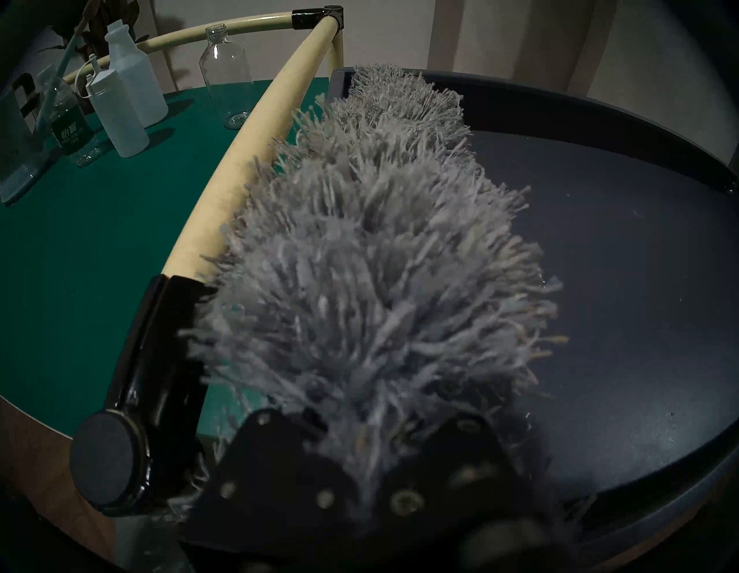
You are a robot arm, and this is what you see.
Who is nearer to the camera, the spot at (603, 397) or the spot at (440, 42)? I'd say the spot at (603, 397).
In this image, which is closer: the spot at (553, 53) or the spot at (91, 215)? The spot at (91, 215), by the look of it.
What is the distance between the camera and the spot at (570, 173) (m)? Close to 0.257 m.
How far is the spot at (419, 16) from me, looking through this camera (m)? 0.938 m from the camera.
